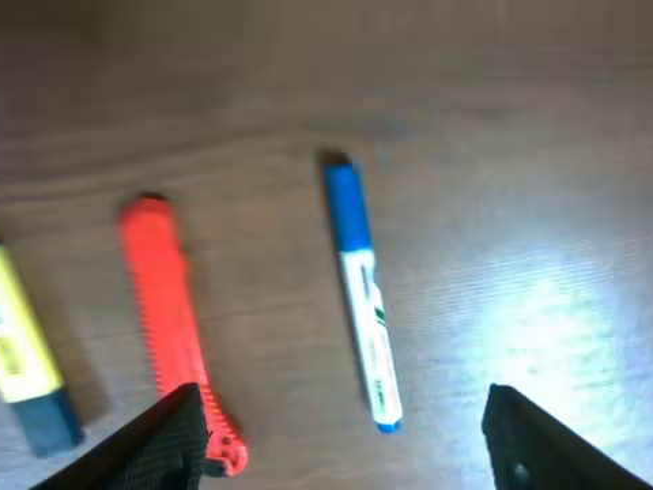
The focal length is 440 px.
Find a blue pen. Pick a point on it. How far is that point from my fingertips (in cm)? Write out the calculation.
Where the fingertips would meet: pixel (347, 405), depth: about 9.5 cm
Blue pen: pixel (342, 174), depth: about 19.5 cm
Forward = object depth - fingertip depth = 19.5 - 9.5 = 10.0 cm
Right of the fingertips: about -0.3 cm
Down from the fingertips: about -6.5 cm
Straight-line distance = sqrt(forward^2 + right^2 + down^2) = sqrt(10.0^2 + (-0.3)^2 + (-6.5)^2) = 11.9 cm
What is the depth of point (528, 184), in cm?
21.0
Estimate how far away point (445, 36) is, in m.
0.192
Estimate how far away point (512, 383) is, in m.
0.237
